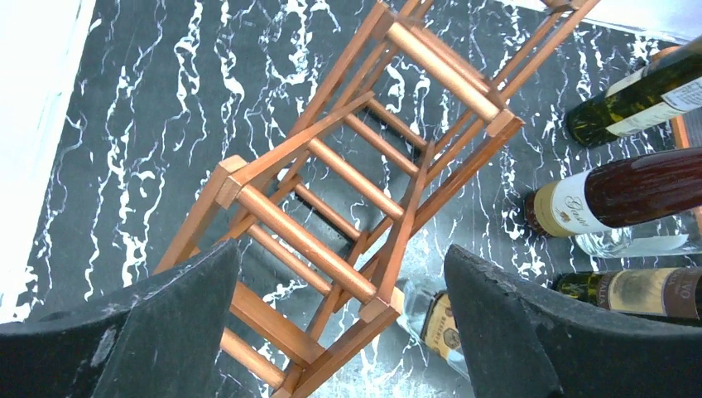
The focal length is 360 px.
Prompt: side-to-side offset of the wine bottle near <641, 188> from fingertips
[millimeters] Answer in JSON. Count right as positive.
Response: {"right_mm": 298}

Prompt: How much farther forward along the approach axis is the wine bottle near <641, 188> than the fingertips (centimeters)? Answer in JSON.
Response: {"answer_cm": 15.4}

